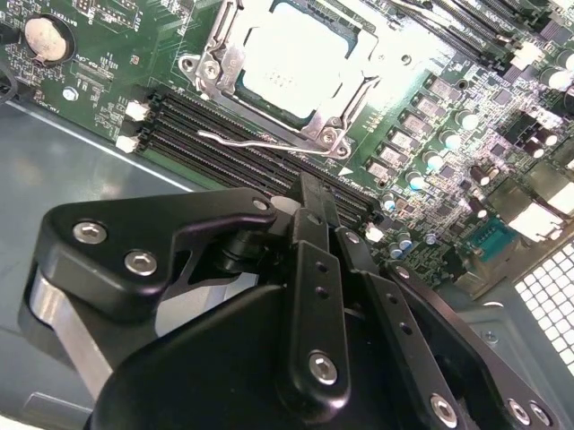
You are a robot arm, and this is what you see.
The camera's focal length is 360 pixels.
is the surface at (117, 325) behind the surface at (186, 38) depth-wise
(Y/N) -> N
Depth comparison between the surface at (64, 262) and the cpu near (291, 58): which is farther? -> The cpu near (291, 58)
am i right that the surface at (213, 201) is further from camera than the surface at (534, 237)
(Y/N) -> N
Give me the depth of the surface at (389, 50). -> 0.171 m
At what distance from the camera does the surface at (364, 159) appear? -> 0.205 m
Please estimate how far the surface at (213, 201) lies from the cpu near (291, 58). -> 0.103 m
what is distance between the surface at (389, 50) and the surface at (364, 159) -> 0.059 m
